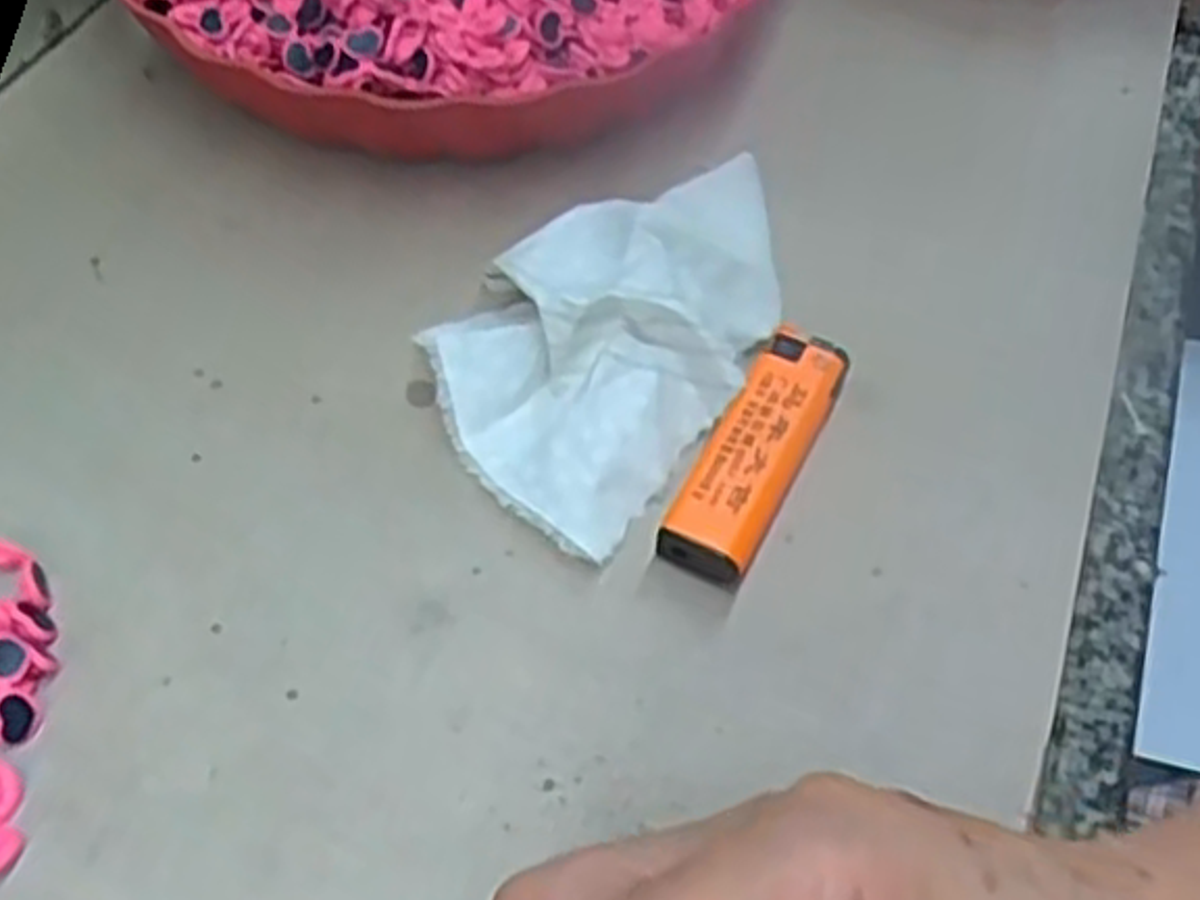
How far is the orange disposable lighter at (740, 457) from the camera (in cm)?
35.8
